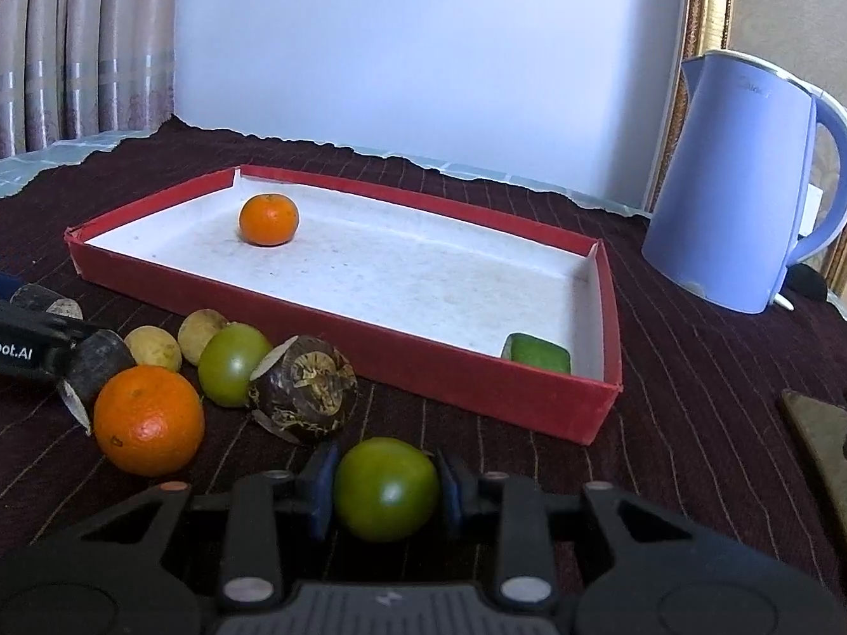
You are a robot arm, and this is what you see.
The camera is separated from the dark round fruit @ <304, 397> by 0.16 meters.
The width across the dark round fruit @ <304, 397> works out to 0.04 meters.
